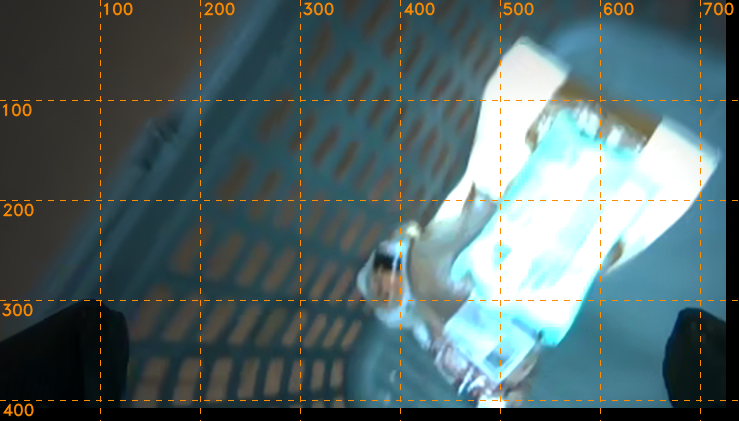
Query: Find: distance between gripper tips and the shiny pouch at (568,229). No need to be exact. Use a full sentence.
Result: From the fingertips, the distance to the shiny pouch at (568,229) comes to 28 cm.
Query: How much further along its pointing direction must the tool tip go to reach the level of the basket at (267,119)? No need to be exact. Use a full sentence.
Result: The remaining forward travel before the fingers are even with the basket at (267,119) is 16 cm.
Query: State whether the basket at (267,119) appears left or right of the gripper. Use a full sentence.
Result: Horizontally, the basket at (267,119) is offset from the gripper to the left.
